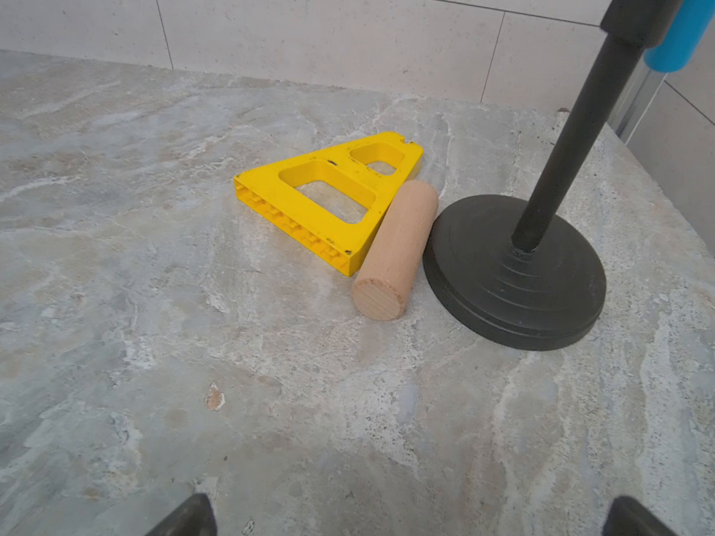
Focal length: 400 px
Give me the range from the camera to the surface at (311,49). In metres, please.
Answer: 0.399
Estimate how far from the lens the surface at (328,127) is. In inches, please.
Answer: 14.8
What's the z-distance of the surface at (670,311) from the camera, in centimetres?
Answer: 24.8
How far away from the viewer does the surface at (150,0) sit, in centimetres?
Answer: 37.5
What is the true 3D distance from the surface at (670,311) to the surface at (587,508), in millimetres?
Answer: 162
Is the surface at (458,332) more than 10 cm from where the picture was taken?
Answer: yep
